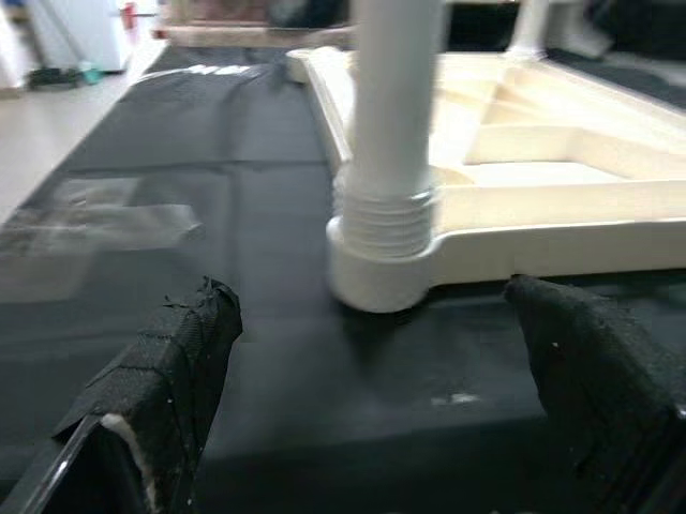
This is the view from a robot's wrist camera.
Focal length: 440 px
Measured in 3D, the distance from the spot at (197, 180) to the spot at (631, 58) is 89.6 centimetres.
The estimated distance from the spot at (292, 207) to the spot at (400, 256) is 16.0 centimetres.
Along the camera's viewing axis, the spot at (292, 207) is 35.0 centimetres out.
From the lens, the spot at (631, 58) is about 84.5 centimetres away.
